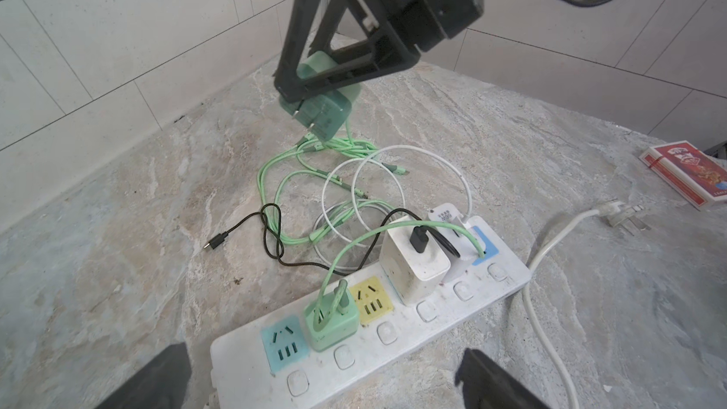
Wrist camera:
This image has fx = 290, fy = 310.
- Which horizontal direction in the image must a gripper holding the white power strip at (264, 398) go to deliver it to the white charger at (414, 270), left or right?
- Right
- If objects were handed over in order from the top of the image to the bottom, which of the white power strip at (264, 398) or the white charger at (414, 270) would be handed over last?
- The white power strip
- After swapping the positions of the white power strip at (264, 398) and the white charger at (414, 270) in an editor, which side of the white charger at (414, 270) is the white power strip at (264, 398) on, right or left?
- Right
